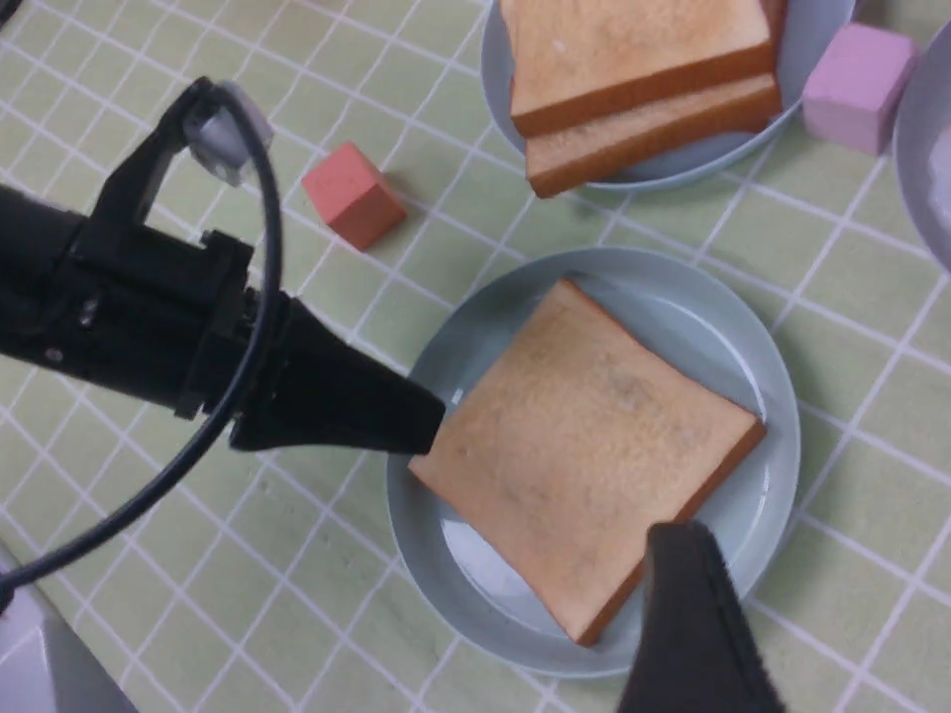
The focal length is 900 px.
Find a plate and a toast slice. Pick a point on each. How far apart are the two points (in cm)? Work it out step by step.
Plate: pixel (690, 320), depth ≈ 40.6 cm
Toast slice: pixel (589, 444), depth ≈ 39.0 cm
Gap across the image ≈ 7.2 cm
Depth gap = 40.6 − 39.0 = 1.6 cm
Total distance = √(gap across the image² + depth gap²) = √(7.2² + 1.6²) = 7.4 cm
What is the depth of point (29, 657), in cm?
49.1
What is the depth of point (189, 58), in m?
0.610
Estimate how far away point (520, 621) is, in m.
0.394
